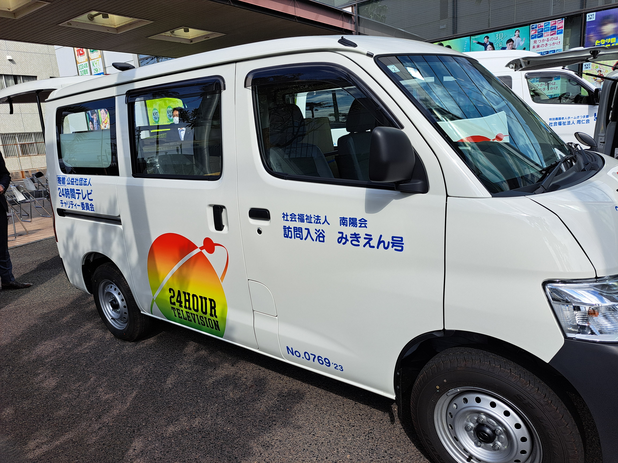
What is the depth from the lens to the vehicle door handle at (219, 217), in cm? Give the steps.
Opposite edges: (218, 205), (218, 231)
Real size across the line of sight ≈ 13.5 cm
Size in pixels = 231 - 205 = 26 px
Focal length ≈ 430 px
Depth = focal length × real size / size in pixels = 430 × 13.5 / 26 = 223.3 cm
